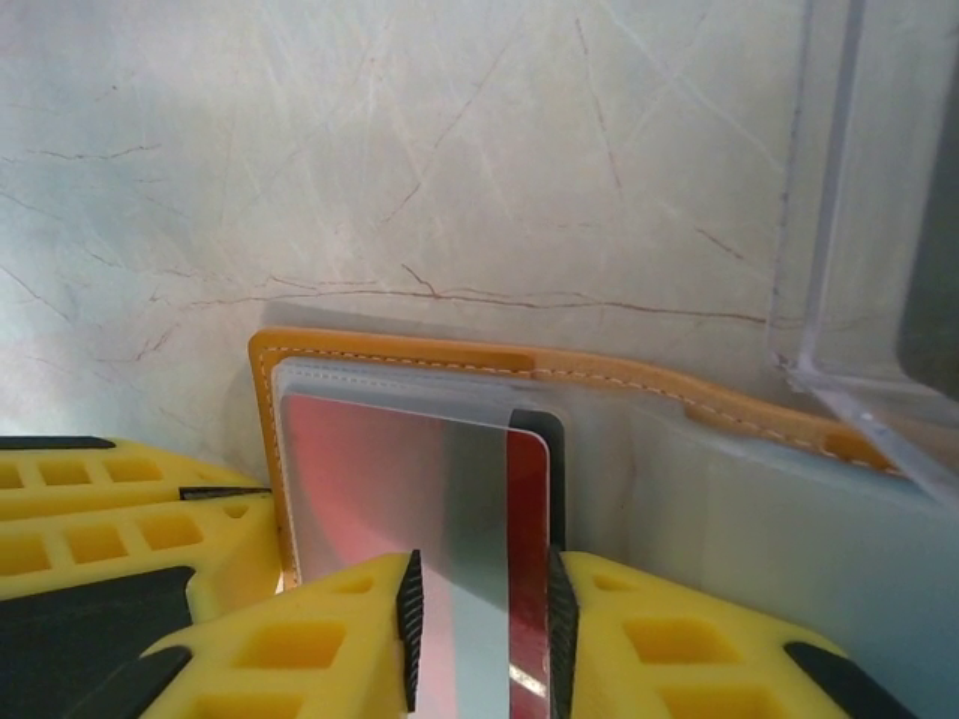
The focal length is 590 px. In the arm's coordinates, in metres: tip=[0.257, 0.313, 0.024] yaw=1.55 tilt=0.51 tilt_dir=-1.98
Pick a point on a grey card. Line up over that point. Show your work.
Grey card: pixel (468, 525)
Where the gripper would land: (490, 572)
Error right in the image: about -0.004 m
Error up in the image: about 0.007 m
Image right, in the arm's axes = (cos(yaw), sin(yaw)) = (cos(1.55), sin(1.55)) = (0.021, 1.000)
Image up, in the arm's axes = (-sin(yaw), cos(yaw)) = (-1.000, 0.021)
Move = error right * image right + error up * image up = -0.004 * (0.021, 1.000) + 0.007 * (-1.000, 0.021) = (-0.007, -0.004) m
Goal = tip + move = (0.257, 0.313) + (-0.007, -0.004) = (0.250, 0.309) m
Distance to move = sqrt((-0.007)^2 + (-0.004)^2) = 0.008 m
Lined up to begin with (within 0.02 m)? 0.008 < 0.02, so yes
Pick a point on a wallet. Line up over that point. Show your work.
Wallet: pixel (451, 358)
Where the gripper would land: (490, 572)
Error right in the image: about -0.011 m
Error up in the image: about 0.033 m
Image right, in the arm's axes = (cos(yaw), sin(yaw)) = (cos(1.55), sin(1.55)) = (0.021, 1.000)
Image up, in the arm's axes = (-sin(yaw), cos(yaw)) = (-1.000, 0.021)
Move = error right * image right + error up * image up = -0.011 * (0.021, 1.000) + 0.033 * (-1.000, 0.021) = (-0.033, -0.010) m
Goal = tip + move = (0.257, 0.313) + (-0.033, -0.010) = (0.224, 0.303) m
Distance to move = sqrt((-0.033)^2 + (-0.010)^2) = 0.034 m
Lined up to begin with (within 0.02 m)? 0.034 >= 0.02, so no
